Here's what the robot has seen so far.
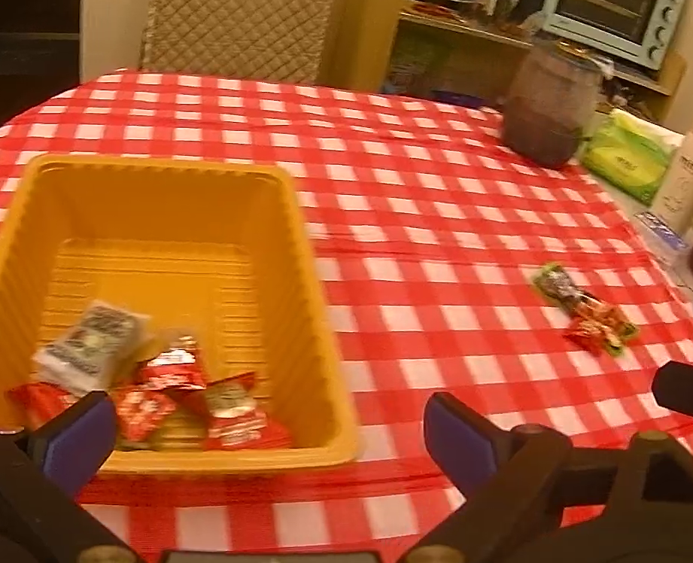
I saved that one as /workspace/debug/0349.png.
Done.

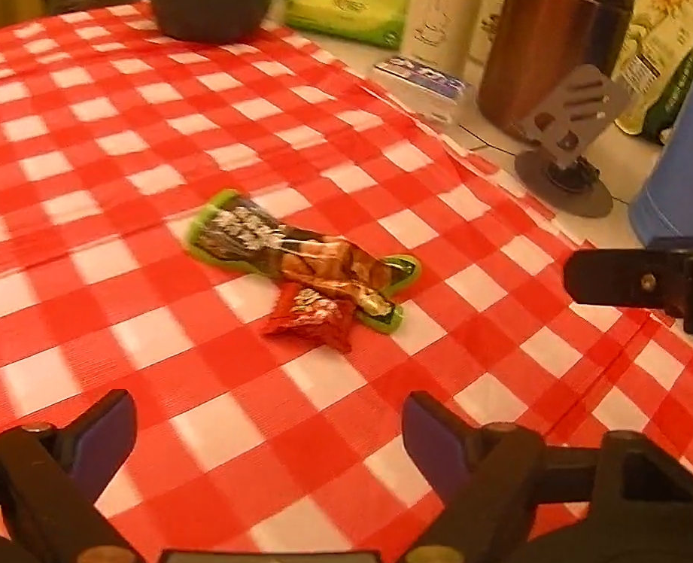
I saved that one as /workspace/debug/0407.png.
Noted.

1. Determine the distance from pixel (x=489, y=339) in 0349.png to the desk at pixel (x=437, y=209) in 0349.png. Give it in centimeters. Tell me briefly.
18.6 centimeters or so.
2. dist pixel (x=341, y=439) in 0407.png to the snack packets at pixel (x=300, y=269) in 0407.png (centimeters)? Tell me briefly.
About 8.7 centimeters, straight-line.
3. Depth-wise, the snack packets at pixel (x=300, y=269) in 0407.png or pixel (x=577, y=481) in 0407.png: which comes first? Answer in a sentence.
It's pixel (x=577, y=481) in 0407.png.
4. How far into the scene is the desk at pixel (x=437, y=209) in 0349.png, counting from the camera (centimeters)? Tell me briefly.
Close to 59.6 centimeters.
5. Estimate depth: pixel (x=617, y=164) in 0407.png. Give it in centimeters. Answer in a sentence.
It's 48.5 centimeters away.
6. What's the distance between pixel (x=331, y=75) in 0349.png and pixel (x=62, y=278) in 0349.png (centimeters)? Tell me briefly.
Approximately 132.1 centimeters.
